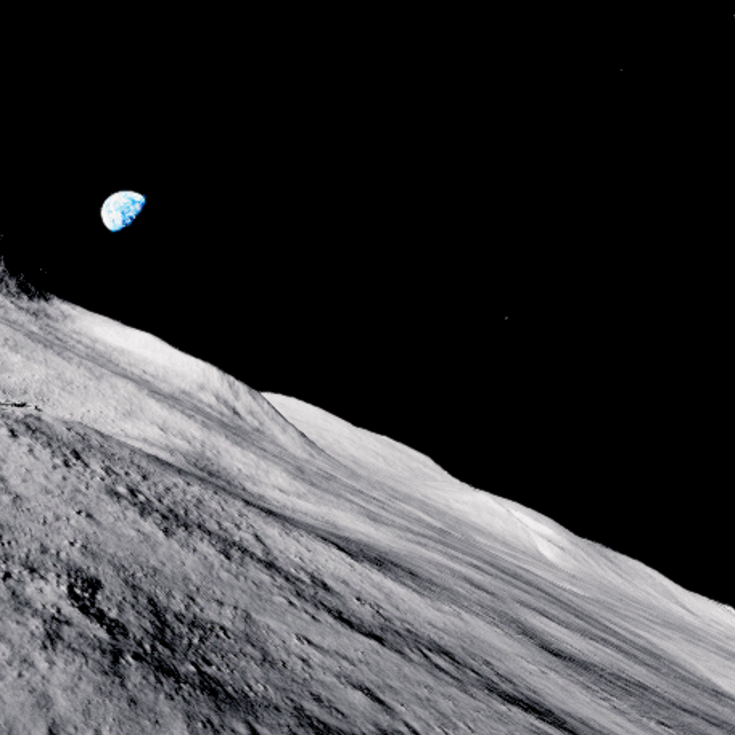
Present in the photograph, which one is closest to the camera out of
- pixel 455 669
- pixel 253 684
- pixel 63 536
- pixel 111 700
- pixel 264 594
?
pixel 111 700

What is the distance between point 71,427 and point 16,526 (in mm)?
27928

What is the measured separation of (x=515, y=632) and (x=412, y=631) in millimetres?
20093

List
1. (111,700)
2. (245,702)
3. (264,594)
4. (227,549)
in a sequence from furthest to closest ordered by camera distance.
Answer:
(227,549)
(264,594)
(245,702)
(111,700)

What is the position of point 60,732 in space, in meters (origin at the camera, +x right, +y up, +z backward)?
(-6.29, -7.50, -9.95)

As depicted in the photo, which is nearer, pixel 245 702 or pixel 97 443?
pixel 245 702

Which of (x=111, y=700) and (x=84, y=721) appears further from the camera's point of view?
(x=111, y=700)

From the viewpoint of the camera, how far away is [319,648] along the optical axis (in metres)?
21.4

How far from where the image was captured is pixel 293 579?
3064 cm

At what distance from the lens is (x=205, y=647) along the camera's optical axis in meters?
16.8

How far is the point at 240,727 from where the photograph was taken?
13.1 m

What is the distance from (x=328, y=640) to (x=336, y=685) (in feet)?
15.0

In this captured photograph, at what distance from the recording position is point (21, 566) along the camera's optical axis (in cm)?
1669

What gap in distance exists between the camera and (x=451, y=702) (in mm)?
22043

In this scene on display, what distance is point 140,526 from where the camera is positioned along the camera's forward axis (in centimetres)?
2693

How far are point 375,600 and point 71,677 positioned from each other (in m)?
25.7

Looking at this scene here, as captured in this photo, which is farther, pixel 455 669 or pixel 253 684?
pixel 455 669

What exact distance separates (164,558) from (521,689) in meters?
21.5

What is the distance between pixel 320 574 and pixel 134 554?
1535 centimetres

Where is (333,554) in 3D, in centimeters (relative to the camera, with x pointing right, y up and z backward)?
(-310, -1625, -4381)

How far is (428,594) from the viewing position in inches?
1808

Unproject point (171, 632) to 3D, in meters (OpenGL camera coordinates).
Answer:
(-6.68, -9.05, -16.78)

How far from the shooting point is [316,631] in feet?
77.2
